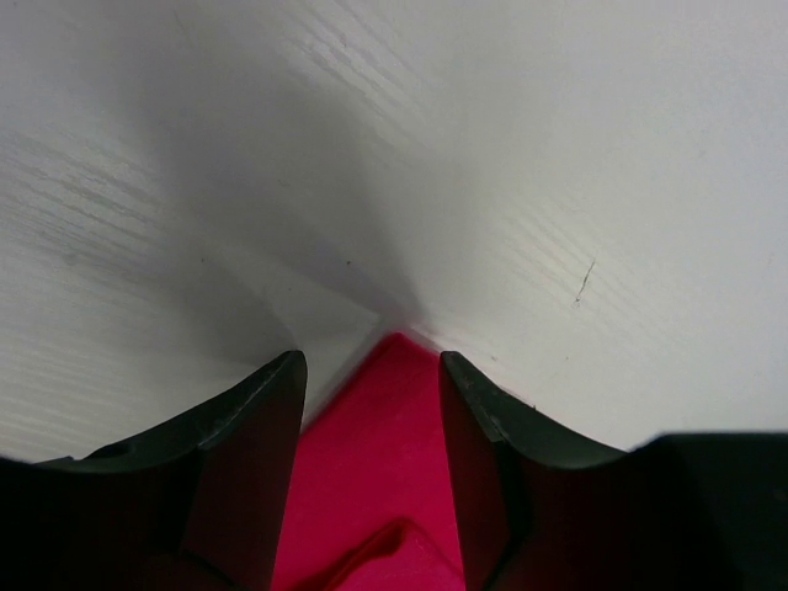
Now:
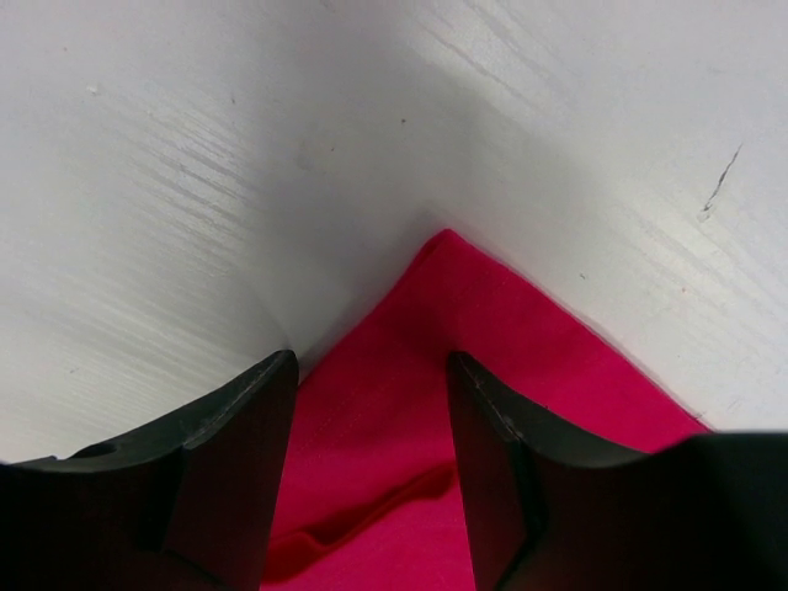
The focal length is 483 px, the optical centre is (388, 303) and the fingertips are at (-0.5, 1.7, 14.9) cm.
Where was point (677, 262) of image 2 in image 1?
[560, 339]
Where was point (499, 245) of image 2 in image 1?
[435, 341]
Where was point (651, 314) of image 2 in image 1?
[546, 378]
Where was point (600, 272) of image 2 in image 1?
[506, 354]
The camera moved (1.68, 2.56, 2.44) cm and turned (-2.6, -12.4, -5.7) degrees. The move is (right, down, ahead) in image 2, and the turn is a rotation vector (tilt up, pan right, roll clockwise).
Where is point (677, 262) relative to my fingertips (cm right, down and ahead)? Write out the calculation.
Match in image 1: (560, 339)
Lens distortion: small
With the camera's turn undone = (560, 339) rotated by (2.6, 12.4, 5.7) degrees = (685, 344)
Disparity in y = 344 − 262 = 82 px
Pixels from centre = 344 − 303 = 41 px
Depth = (focal length × move down − pixels from centre × move ahead) / disparity = (483 × 2.56 − 41 × 2.44) / 82 = (1236.48 − 100.04) / 82 = 1136.44 / 82 = 13.9 cm
Right of the camera = (x − centre x) × depth / focal length = (677 − 388) × 13.9 / 483 = 8.3 cm
Down from the camera = (y − centre y) × depth / focal length = (262 − 303) × 13.9 / 483 = -1.2 cm
From the fingertips = (right, down, depth) − fingertips = (8.3, -1.2, 13.9) − (-0.5, 1.7, 14.9) = (8.8, -2.9, -1.0) cm
Would the fingertips close on that exact spot? no
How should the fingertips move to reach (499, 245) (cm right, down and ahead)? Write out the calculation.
Match in image 1: (435, 341)
Lens distortion: small
With the camera's turn undone = (435, 341) rotated by (2.6, 12.4, 5.7) degrees = (541, 330)
Disparity in y = 330 − 245 = 85 px
Pixels from centre = 330 − 303 = 27 px
Depth = (focal length × move down − pixels from centre × move ahead) / disparity = (483 × 2.56 − 27 × 2.44) / 85 = (1236.48 − 65.88) / 85 = 1170.6 / 85 = 13.8 cm
Right of the camera = (x − centre x) × depth / focal length = (499 − 388) × 13.8 / 483 = 3.2 cm
Down from the camera = (y − centre y) × depth / focal length = (245 − 303) × 13.8 / 483 = -1.7 cm
From the fingertips = (right, down, depth) − fingertips = (3.2, -1.7, 13.8) − (-0.5, 1.7, 14.9) = (3.7, -3.4, -1.1) cm
Would the fingertips close on that exact spot? no
